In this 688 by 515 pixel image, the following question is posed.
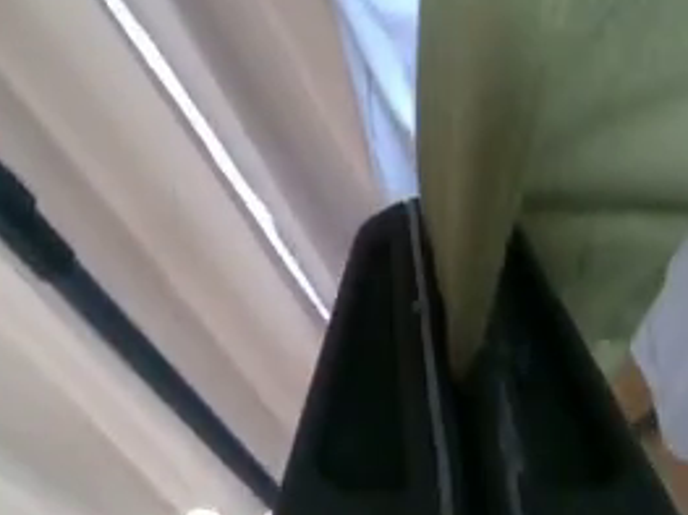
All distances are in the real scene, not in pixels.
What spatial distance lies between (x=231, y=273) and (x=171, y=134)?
0.178m

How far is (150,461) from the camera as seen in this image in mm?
1018

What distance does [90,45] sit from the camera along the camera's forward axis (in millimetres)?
679

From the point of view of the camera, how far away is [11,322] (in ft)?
2.645

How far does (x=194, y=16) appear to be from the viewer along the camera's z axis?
719 millimetres

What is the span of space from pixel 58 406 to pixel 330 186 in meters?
0.366

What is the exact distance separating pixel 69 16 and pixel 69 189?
15.6 centimetres

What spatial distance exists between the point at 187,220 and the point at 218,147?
0.078 meters

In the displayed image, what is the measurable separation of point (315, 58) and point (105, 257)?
0.272 m

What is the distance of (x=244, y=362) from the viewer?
0.959 m

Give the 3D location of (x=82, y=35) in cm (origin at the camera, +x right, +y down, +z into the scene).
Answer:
(-20.3, -17.3, 67.0)

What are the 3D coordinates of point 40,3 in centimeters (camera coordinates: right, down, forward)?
(-22.6, -18.9, 64.4)

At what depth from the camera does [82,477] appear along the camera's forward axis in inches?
38.45

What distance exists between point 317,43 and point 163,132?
0.173 metres

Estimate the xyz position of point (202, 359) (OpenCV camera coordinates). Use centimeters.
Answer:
(-15.3, 11.0, 93.1)

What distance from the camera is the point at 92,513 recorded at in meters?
1.021

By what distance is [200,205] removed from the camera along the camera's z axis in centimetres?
81.2

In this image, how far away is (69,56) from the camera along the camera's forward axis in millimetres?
676
